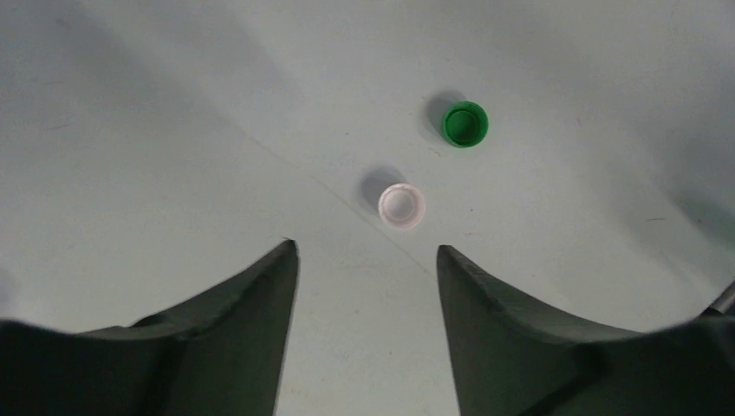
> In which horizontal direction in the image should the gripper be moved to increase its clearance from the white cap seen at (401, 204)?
Left.
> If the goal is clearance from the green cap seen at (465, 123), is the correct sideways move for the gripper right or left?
Left.
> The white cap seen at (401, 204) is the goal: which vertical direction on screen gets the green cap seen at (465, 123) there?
Down.
